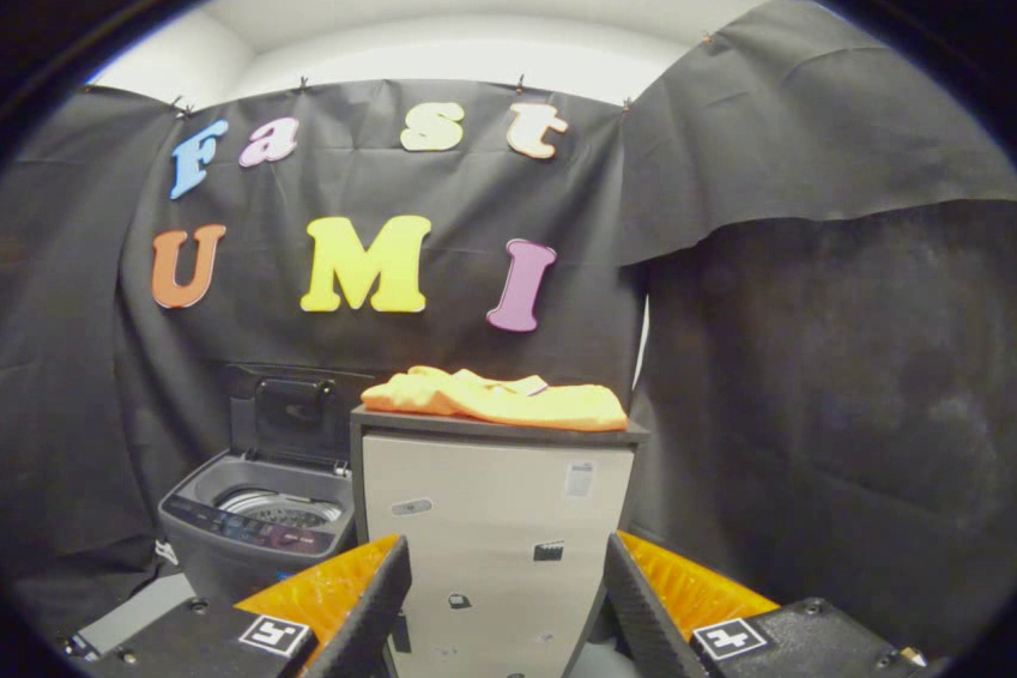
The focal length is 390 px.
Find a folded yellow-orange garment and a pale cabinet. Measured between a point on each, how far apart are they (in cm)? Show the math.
Folded yellow-orange garment: at (497, 398), depth: about 56.0 cm
Pale cabinet: at (495, 552), depth: about 53.6 cm
Difference across the image: about 26.9 cm
Depth difference = 56.0 - 53.6 = 2.4 cm
Straight-line distance = sqrt(difference across the image^2 + depth difference^2) = sqrt(26.9^2 + 2.4^2) = 27.0 cm
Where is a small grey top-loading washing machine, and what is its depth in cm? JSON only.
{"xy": [258, 531], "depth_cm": 48.3}
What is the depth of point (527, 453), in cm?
49.7
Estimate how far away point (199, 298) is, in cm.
85.6
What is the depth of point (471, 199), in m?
0.987
